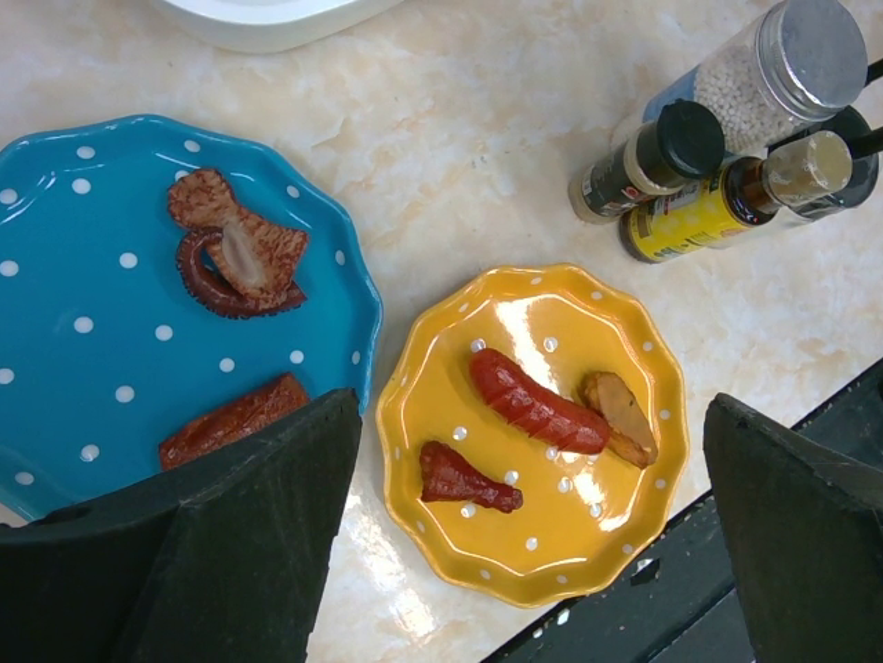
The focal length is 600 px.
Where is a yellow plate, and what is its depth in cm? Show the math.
Location: (542, 553)
Endpoints: (517, 268), (548, 602)
Span in the image = sqrt((548 - 517)^2 + (602 - 268)^2) = 335 px
Real span: about 19.2 cm
Depth = focal length * real span / span in the image = 600 * 19.2 / 335 = 34.4 cm
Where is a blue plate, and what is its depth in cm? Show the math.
Location: (83, 358)
Endpoints: (73, 128), (173, 431)
Span in the image = sqrt((173 - 73)^2 + (431 - 128)^2) = 319 px
Real span: about 14.6 cm
Depth = focal length * real span / span in the image = 600 * 14.6 / 319 = 27.5 cm
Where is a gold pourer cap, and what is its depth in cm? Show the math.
Location: (806, 165)
Endpoints: (796, 141), (818, 197)
Span in the image = sqrt((818 - 796)^2 + (197 - 141)^2) = 60 px
Real span: about 2.7 cm
Depth = focal length * real span / span in the image = 600 * 2.7 / 60 = 27.0 cm
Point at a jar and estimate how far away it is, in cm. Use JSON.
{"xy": [781, 76], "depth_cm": 27.1}
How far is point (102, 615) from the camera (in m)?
0.061
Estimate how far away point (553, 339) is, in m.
0.368
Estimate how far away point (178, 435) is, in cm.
27.7
